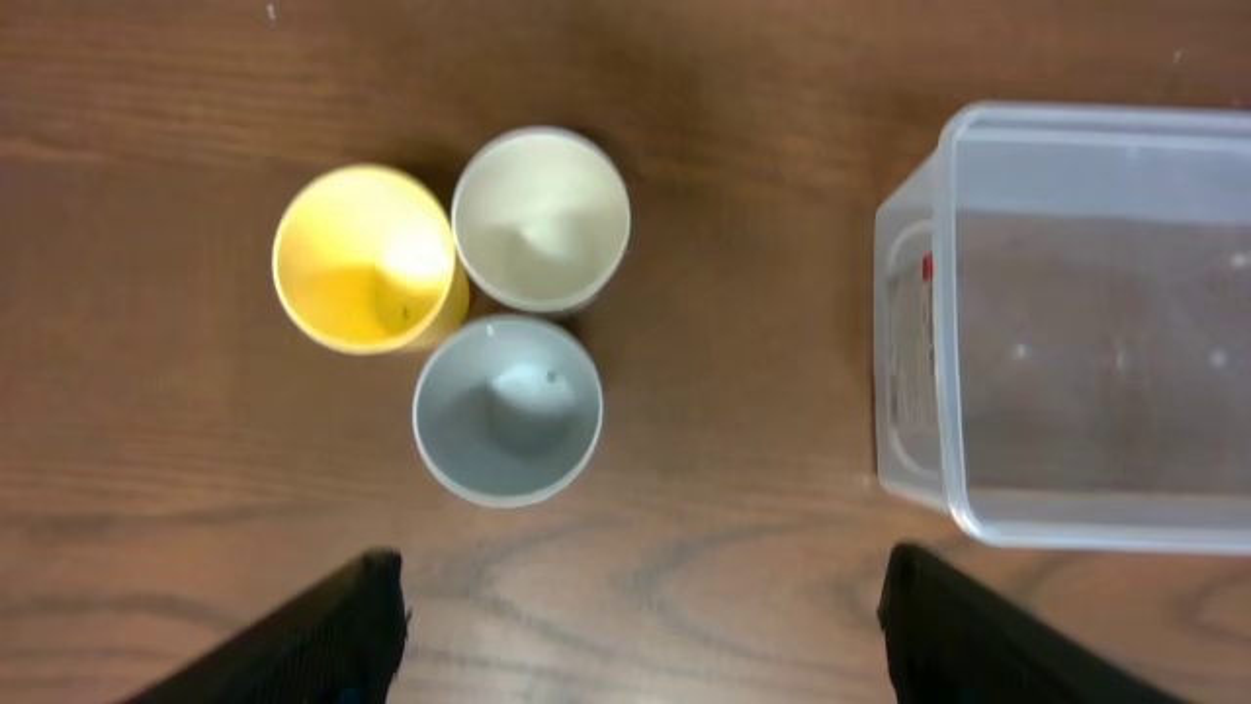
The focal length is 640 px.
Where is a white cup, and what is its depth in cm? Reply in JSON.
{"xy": [540, 204], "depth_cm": 32.3}
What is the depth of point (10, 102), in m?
0.344
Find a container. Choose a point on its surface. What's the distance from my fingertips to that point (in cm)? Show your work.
Where the fingertips would meet: at (625, 578), depth: about 9.5 cm
Container: at (1062, 247), depth: about 36.7 cm
Ahead = object depth - fingertip depth = 36.7 - 9.5 = 27.2 cm
Right of the fingertips: about 25.2 cm
Down from the fingertips: about -9.6 cm
Straight-line distance = sqrt(ahead^2 + right^2 + down^2) = sqrt(27.2^2 + 25.2^2 + (-9.6)^2) = 38.3 cm
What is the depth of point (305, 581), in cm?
32.5
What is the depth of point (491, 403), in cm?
33.8
